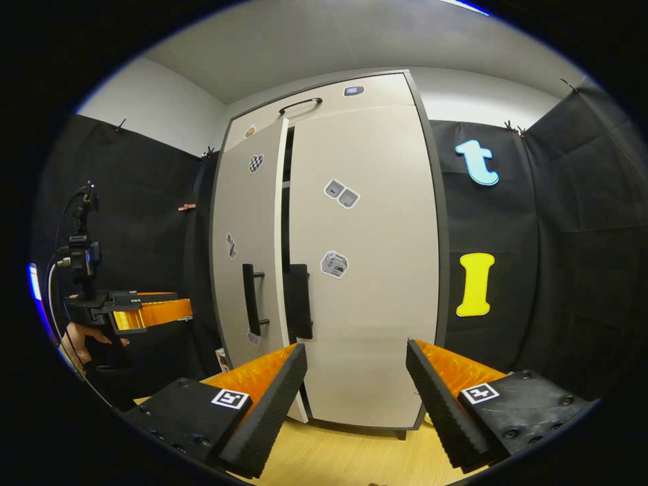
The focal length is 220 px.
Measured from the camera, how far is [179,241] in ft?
3.087

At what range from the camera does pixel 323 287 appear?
1.147ft

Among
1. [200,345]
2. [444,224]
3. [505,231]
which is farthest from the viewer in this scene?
[200,345]

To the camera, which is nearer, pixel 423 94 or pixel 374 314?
pixel 374 314

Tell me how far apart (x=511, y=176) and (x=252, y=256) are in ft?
3.760

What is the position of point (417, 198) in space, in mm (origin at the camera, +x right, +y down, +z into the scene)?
(142, -80, 304)

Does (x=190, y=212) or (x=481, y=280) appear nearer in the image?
(x=481, y=280)

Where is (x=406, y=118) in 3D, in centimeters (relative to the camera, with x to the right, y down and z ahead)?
(14.2, -26.4, 31.4)

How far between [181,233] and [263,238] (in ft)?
3.081

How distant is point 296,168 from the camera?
0.378 metres

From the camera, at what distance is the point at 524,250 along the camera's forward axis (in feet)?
2.201

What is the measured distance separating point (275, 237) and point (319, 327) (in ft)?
0.630

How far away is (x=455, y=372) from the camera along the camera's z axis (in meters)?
0.075

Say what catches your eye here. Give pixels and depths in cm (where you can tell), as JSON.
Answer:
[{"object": "pale wooden floor", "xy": [348, 460]}, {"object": "shoe cabinet", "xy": [361, 271], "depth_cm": 32.9}]

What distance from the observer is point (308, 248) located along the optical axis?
0.361m

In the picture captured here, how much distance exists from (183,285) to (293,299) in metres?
0.885

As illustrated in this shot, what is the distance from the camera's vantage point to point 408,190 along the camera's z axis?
12.17 inches

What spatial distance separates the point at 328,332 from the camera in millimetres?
345
